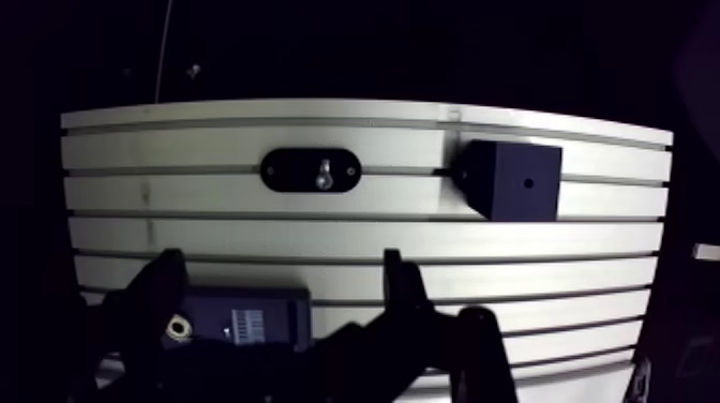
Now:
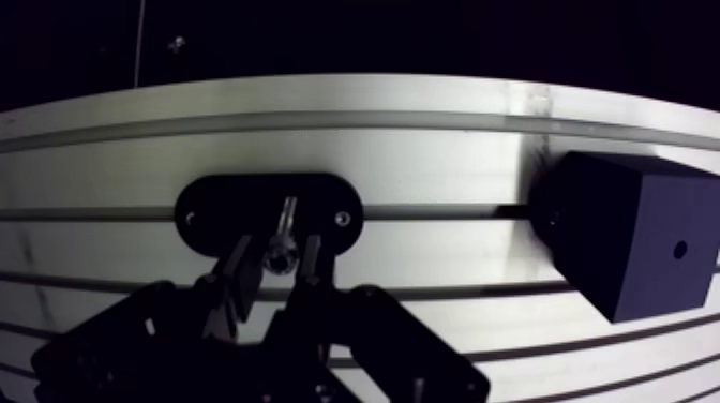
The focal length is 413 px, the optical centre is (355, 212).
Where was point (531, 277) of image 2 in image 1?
[455, 210]
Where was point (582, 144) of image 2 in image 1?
[479, 135]
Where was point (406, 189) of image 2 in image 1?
[383, 158]
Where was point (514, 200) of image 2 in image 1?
[441, 165]
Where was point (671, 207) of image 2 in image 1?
[518, 160]
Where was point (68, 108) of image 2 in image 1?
[191, 107]
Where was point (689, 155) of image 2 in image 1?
[557, 143]
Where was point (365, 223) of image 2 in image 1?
[362, 176]
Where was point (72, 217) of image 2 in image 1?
[184, 172]
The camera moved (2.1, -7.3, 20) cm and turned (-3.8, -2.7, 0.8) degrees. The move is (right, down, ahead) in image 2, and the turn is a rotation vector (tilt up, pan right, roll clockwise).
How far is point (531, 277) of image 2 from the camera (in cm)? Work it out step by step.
Same point in image 1: (455, 210)
Lens distortion: too large to triangulate
Estimated depth ≈ 23.5 cm
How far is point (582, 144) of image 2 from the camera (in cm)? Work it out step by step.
Same point in image 1: (479, 135)
Lens distortion: too large to triangulate
Estimated depth ≈ 21.3 cm
